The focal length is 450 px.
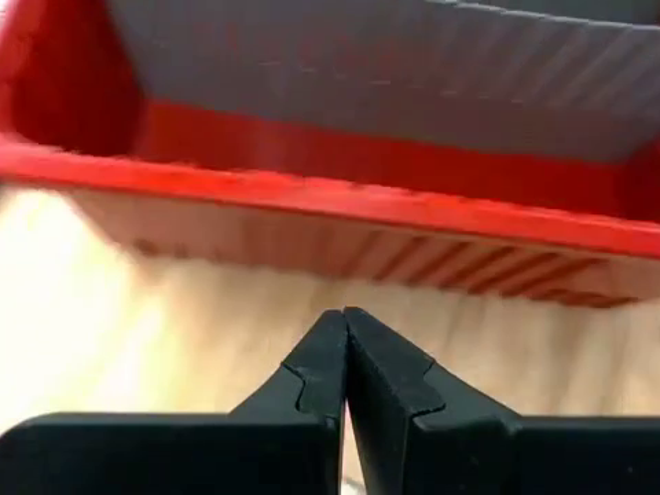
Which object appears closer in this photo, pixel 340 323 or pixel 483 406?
pixel 483 406

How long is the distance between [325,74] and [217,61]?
0.312ft

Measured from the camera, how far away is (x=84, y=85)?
12.59 inches

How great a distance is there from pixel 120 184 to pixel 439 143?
1.108 ft

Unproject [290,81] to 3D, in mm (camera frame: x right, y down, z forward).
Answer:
(-36, -150, 402)

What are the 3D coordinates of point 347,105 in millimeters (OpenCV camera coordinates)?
(15, -135, 424)

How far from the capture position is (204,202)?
0.224 m

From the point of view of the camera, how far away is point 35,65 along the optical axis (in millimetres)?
260

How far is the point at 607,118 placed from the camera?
41.1 cm

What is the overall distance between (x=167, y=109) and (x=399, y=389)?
1.452 ft

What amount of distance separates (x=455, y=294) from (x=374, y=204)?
0.792 ft

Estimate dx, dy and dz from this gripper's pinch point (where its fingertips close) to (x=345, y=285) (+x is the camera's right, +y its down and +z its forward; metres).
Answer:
(0.010, 0.016, 0.317)

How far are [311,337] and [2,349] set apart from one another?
1.307 ft

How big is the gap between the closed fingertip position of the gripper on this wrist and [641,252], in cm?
21.0

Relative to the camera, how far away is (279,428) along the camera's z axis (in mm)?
34

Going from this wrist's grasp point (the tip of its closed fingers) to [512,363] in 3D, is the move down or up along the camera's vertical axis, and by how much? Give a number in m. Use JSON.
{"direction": "down", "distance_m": 0.089}

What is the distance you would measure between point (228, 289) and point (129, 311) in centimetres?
9.0

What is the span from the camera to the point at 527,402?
413 millimetres

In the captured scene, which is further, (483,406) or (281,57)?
(281,57)

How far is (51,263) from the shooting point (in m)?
0.393

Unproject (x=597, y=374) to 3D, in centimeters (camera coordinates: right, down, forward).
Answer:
(25.3, 12.1, 43.2)

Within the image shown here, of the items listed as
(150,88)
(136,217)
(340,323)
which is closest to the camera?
(340,323)

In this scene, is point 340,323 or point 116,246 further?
point 116,246

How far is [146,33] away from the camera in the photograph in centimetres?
35.8

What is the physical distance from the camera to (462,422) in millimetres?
56

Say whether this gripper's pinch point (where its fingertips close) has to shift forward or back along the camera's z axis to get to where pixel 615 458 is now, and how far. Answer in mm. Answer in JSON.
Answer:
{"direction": "back", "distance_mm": 74}

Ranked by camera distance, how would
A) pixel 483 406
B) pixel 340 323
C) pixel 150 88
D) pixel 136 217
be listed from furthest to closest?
pixel 150 88, pixel 136 217, pixel 340 323, pixel 483 406
